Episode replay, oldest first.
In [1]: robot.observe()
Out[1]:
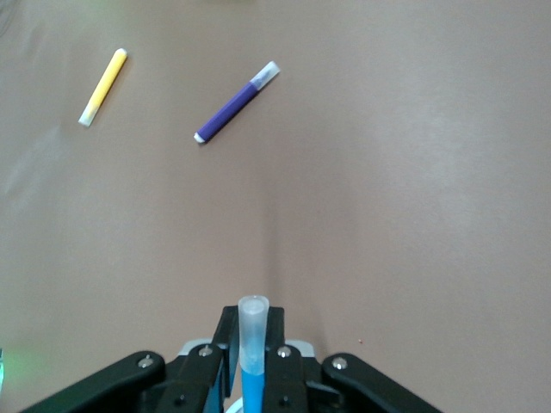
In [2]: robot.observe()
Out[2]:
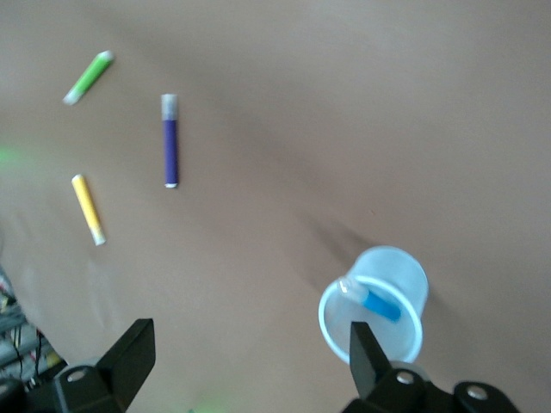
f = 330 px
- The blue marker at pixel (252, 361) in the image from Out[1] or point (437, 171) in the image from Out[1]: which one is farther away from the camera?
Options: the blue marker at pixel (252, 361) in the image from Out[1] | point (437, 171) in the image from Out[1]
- point (437, 171) in the image from Out[1]
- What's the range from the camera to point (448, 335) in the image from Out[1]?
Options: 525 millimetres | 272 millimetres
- 272 millimetres
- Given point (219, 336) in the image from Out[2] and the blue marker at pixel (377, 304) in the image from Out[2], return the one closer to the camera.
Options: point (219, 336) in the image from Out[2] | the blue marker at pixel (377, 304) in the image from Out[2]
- the blue marker at pixel (377, 304) in the image from Out[2]
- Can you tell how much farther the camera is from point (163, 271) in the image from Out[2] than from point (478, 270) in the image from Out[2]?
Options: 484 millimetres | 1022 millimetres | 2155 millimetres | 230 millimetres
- 230 millimetres
